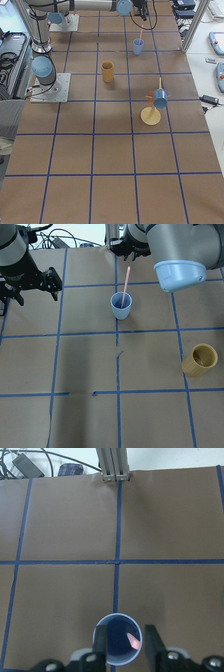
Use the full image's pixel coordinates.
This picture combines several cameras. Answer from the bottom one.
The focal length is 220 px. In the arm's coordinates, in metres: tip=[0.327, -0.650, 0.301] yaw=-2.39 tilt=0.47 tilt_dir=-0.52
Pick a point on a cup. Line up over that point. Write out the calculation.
Cup: at (114, 646)
Where the gripper would land: (137, 638)
Offset right in the picture ≈ -0.047 m
Offset up in the picture ≈ -0.015 m
Picture right, in the arm's axes = (cos(yaw), sin(yaw)) = (cos(-2.39), sin(-2.39)) = (-0.731, -0.683)
Picture up, in the arm's axes = (-sin(yaw), cos(yaw)) = (0.683, -0.731)
Move = offset right × picture right + offset up × picture up = -0.047 × (-0.731, -0.683) + (-0.015) × (0.683, -0.731) = (0.024, 0.043) m
New position = tip + move = (0.327, -0.650) + (0.024, 0.043) = (0.351, -0.607) m
Length of the move = √(0.024² + 0.043²) = 0.049 m
Lined up already (within 0.02 m)? 0.049 ≥ 0.02, so no
